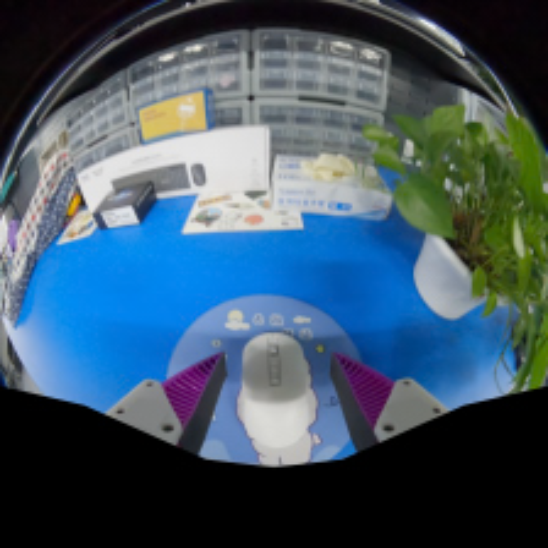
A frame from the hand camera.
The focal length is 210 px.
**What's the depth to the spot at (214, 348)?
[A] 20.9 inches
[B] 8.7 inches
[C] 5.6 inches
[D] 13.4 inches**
[B]

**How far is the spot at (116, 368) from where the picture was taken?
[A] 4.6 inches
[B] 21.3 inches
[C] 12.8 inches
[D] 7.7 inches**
[D]

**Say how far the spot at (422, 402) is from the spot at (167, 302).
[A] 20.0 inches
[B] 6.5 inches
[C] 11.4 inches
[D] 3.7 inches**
[C]

